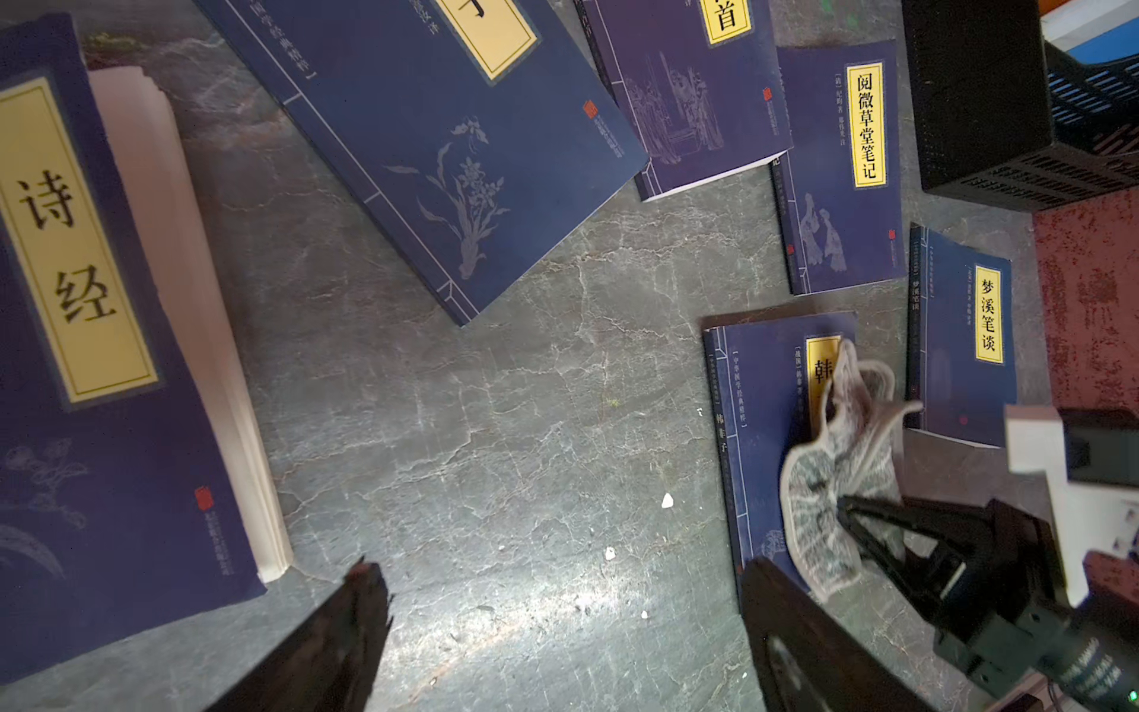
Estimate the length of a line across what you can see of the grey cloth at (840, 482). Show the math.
Physical size: about 16.0 cm
Edges: (798, 571), (893, 374)
Size in pixels = sqrt((893 - 798)^2 + (571 - 374)^2) = 219 px
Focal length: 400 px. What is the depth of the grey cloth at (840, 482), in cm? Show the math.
Distance from the camera = focal length * physical size / size in pixels = 400 * 16.0 / 219 = 29.2 cm
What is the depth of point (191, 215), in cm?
15.7
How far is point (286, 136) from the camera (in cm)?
18.4
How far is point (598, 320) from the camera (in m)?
0.244
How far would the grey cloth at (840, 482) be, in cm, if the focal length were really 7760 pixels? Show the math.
Distance from the camera = focal length * physical size / size in pixels = 7760 * 16.0 / 219 = 566.9 cm
